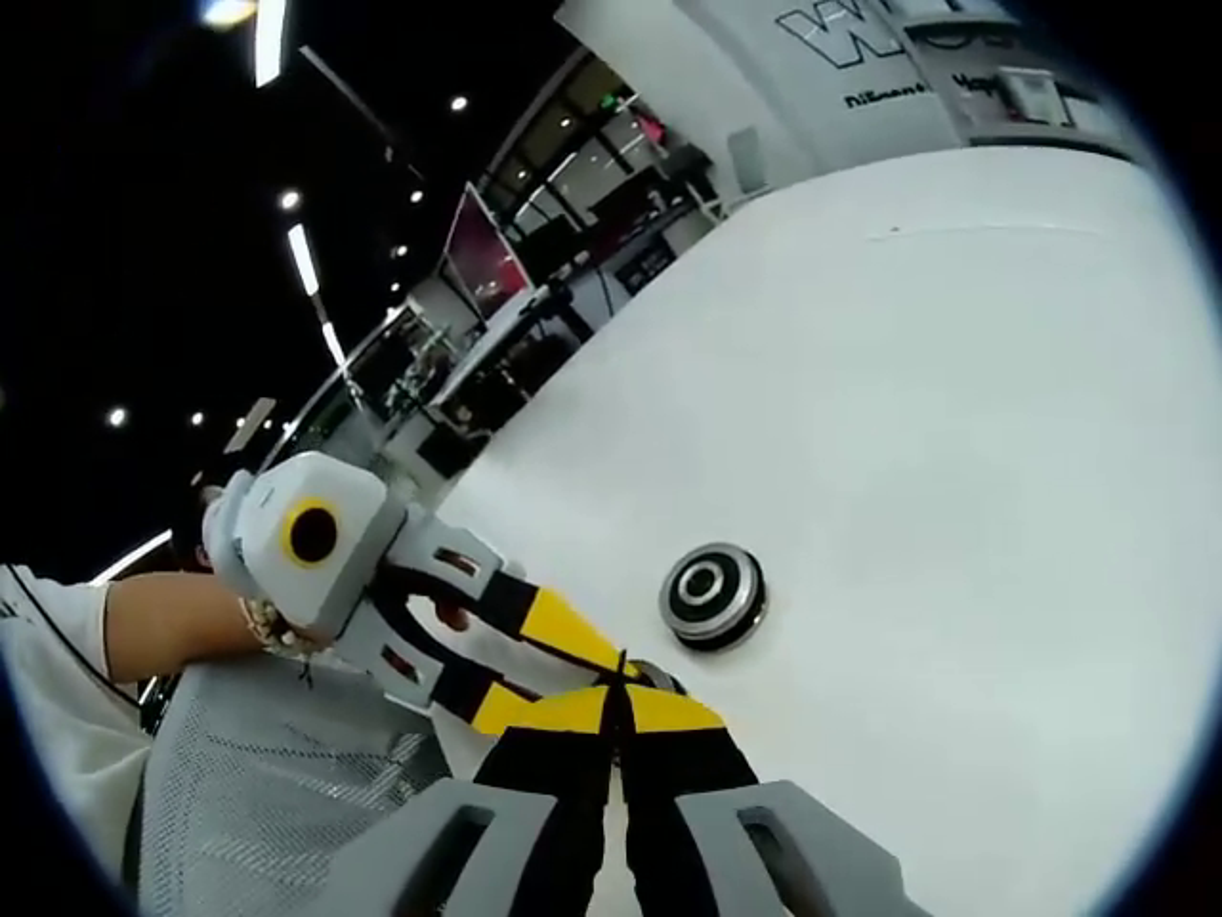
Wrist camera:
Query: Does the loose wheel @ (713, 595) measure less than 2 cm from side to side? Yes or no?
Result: No.
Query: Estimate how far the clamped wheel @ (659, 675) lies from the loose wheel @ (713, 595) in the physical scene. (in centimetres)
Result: Roughly 3.7 cm.
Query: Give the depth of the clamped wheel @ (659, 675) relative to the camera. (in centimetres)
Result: Roughly 14.2 cm.
